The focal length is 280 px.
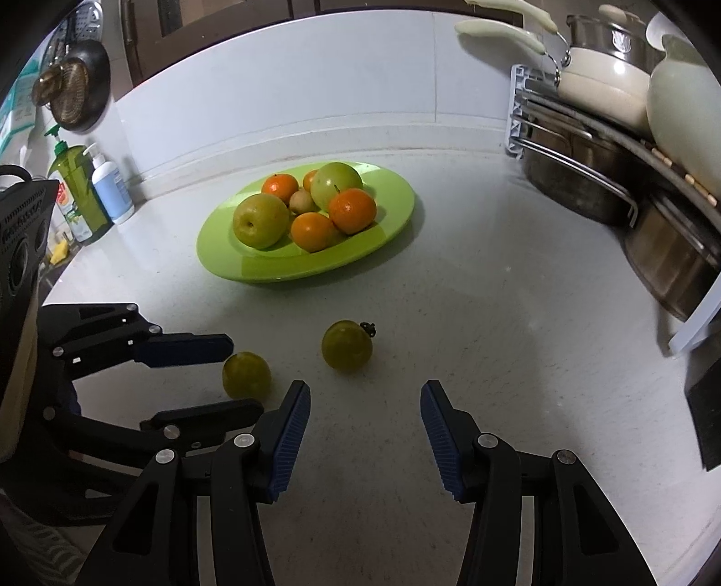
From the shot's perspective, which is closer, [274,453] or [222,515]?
[222,515]

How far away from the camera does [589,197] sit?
0.239 m

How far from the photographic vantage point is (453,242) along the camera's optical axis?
0.234 m

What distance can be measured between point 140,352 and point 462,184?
356mm

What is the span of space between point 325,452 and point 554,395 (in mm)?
137

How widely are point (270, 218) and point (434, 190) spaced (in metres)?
0.189

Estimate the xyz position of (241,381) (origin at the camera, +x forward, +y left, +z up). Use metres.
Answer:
(0.136, 0.065, -0.047)

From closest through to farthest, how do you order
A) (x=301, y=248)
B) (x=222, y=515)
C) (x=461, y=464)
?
(x=222, y=515) < (x=461, y=464) < (x=301, y=248)

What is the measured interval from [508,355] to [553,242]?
15.3cm

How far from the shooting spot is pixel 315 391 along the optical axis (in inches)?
5.99

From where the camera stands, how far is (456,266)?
21.3 centimetres

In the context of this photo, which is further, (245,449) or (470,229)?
(470,229)

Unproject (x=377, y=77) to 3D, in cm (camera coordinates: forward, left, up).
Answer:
(33.9, -2.4, 33.3)

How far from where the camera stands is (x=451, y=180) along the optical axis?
323mm

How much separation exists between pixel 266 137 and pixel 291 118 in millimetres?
53

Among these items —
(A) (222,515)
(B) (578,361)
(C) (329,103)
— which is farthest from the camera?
(C) (329,103)

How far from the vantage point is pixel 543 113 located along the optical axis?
0.232 meters

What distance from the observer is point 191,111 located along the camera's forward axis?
1.155 ft

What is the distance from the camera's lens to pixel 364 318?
7.29 inches

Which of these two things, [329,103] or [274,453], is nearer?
[274,453]

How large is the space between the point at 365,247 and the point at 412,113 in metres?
0.321

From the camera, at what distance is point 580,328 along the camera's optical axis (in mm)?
160

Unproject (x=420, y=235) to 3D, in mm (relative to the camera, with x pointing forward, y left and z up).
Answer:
(243, -53, 52)
